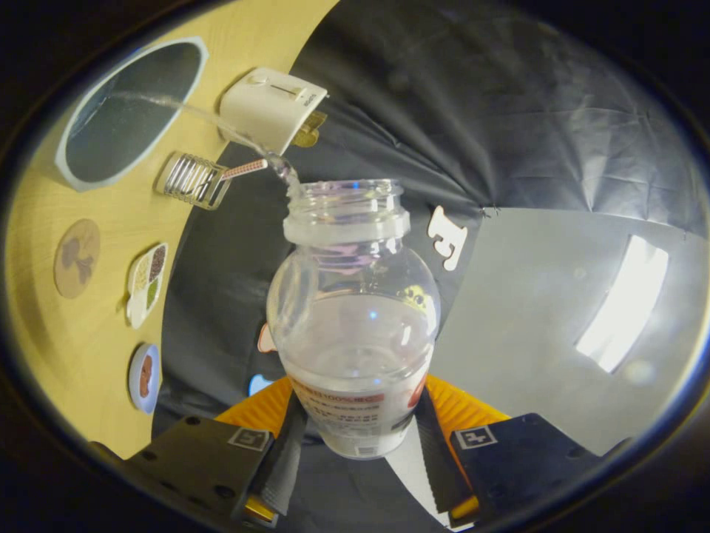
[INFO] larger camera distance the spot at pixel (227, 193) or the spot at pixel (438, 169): The spot at pixel (438, 169)
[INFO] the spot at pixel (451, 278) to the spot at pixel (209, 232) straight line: 1.257 m
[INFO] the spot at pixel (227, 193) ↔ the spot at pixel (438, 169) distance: 1.010 m
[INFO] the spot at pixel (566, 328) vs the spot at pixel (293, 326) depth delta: 0.883 m
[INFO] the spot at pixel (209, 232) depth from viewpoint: 0.658 m
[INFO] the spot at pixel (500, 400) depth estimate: 1.117 m
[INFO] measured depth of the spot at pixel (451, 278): 1.355 m
